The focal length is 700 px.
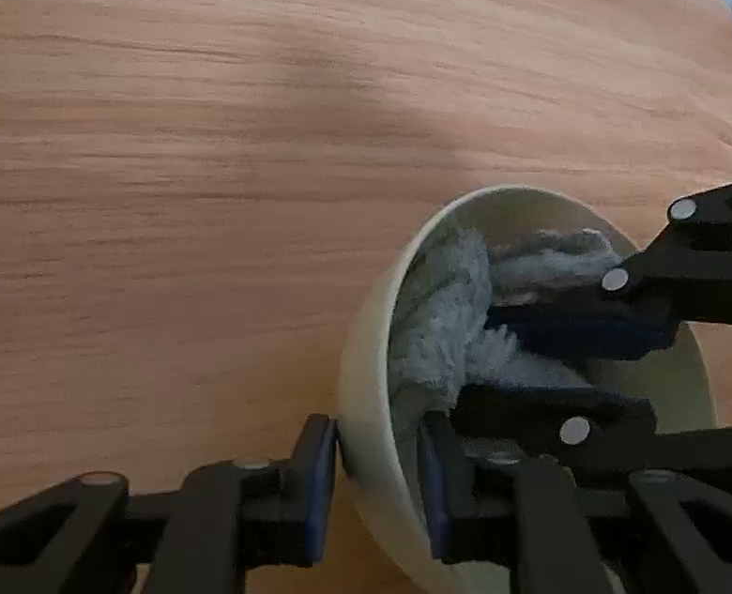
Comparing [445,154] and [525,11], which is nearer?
[445,154]

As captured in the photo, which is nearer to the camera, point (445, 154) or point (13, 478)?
point (13, 478)

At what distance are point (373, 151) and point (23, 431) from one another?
156 millimetres

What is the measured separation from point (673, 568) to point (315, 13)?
24.7cm

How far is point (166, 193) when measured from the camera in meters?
0.211

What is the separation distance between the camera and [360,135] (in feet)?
0.843

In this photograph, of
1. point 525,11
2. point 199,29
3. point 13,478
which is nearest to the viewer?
point 13,478

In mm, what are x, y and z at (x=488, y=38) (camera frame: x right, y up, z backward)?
(58, 121, -317)

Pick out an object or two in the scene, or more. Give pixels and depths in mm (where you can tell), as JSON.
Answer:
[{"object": "cream bowl", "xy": [380, 417]}, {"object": "cloth", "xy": [446, 312], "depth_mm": 165}]

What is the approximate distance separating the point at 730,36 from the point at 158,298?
1.618 ft

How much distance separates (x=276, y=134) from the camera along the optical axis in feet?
0.783

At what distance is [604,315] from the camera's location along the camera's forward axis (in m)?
0.170

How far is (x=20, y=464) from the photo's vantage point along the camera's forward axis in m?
0.164

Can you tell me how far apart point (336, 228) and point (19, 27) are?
12.7 cm

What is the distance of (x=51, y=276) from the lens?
0.605 feet

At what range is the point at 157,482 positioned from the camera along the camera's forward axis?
18.1cm

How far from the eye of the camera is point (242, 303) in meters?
0.212

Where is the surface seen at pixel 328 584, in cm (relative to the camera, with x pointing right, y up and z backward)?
(-1.1, -8.3, -19.4)
